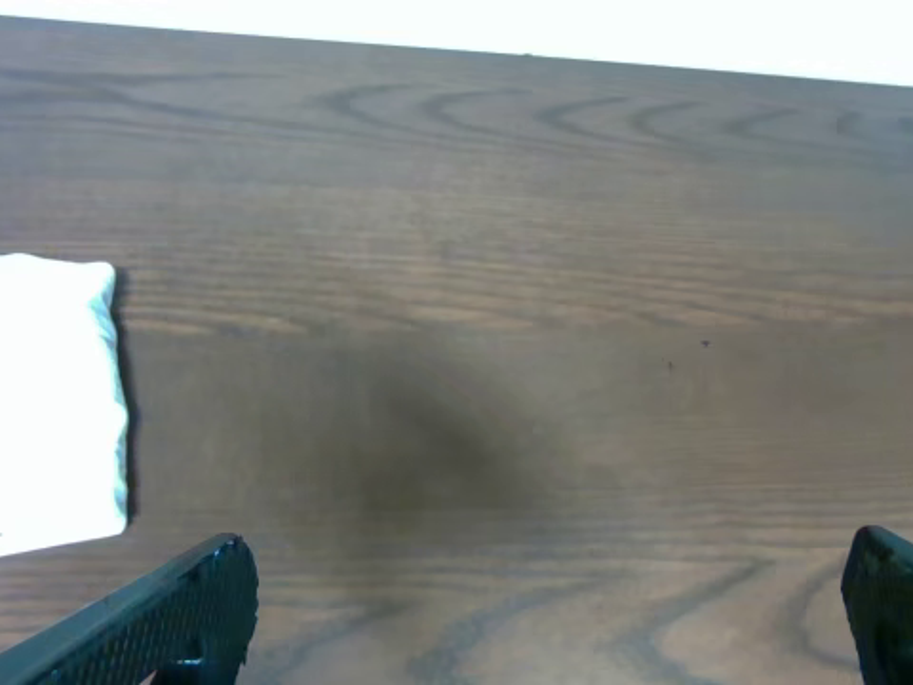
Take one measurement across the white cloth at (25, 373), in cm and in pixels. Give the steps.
Physical size ≈ 17.0 cm
Edges: (25, 255), (25, 550)
Apparent size = 550 - 255 = 295 px
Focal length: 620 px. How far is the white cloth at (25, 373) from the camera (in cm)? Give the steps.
Depth = focal length · physical size / apparent size = 620 · 17.0 / 295 = 35.7 cm
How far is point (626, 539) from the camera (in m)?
0.38
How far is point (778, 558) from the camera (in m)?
0.39
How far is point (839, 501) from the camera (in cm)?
41.6
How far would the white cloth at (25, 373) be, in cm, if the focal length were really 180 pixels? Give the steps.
Depth = focal length · physical size / apparent size = 180 · 17.0 / 295 = 10.4 cm
